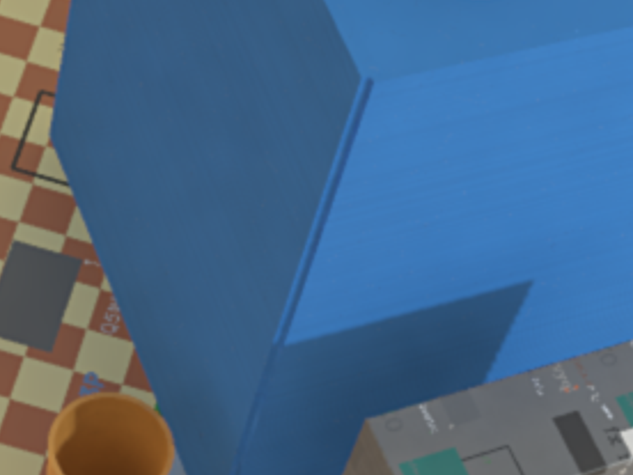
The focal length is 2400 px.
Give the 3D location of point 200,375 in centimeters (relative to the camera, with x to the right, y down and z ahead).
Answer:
(-6.3, 7.5, 130.8)

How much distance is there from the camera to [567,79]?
1.068 m

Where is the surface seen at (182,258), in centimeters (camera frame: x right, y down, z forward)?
(-7.2, 1.1, 129.1)

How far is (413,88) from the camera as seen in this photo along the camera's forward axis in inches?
40.28

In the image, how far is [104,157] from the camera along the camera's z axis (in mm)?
1386

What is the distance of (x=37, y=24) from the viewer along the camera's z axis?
1.533m

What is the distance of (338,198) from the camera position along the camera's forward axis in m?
1.080

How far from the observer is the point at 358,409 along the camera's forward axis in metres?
1.286

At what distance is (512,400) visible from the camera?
115.7cm

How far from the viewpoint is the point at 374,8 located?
1.029m

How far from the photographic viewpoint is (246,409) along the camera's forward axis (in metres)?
1.248

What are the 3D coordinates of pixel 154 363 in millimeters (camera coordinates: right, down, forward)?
(-93, 73, 1384)
